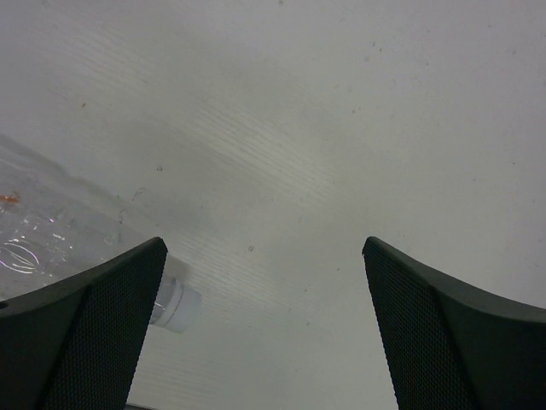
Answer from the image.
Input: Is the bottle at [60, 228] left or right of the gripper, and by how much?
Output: 12.7 cm to the left.
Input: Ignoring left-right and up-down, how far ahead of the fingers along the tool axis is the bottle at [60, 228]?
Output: Roughly 4.7 cm.
